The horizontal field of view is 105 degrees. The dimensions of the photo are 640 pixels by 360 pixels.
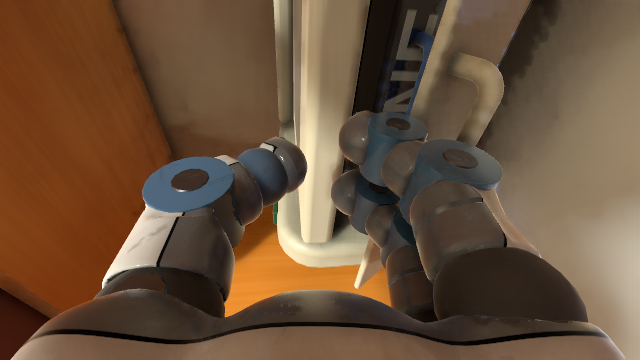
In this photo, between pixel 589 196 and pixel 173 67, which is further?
pixel 173 67

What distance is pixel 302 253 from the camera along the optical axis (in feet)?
0.804

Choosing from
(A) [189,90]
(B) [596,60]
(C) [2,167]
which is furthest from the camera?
(A) [189,90]

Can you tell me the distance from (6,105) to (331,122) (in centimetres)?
29.1

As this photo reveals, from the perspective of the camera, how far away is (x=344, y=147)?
0.096m

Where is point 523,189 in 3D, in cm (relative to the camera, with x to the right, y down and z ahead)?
(13.7, 0.6, 16.6)

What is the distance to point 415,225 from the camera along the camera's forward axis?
0.223ft

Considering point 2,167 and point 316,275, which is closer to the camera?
point 2,167

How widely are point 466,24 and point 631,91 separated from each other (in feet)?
0.310

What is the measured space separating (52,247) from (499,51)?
41.2 centimetres

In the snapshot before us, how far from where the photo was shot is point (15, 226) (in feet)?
0.727

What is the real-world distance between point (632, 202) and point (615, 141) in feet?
0.096

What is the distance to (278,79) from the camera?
37.3cm

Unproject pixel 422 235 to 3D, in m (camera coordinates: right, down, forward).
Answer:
(0.026, 0.014, 0.063)

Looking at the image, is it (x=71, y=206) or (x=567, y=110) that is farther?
(x=71, y=206)

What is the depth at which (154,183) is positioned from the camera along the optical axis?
0.075 meters

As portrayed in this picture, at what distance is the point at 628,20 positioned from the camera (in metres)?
0.113

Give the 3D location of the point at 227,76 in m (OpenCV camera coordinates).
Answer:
(-0.163, -0.183, 0.436)

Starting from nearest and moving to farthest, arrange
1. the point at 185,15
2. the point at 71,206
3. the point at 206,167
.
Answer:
the point at 206,167 → the point at 71,206 → the point at 185,15

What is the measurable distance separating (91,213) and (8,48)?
0.181 m

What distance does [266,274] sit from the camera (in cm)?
42.4

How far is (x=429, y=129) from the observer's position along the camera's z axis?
0.119 meters

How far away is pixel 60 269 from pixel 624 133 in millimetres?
460
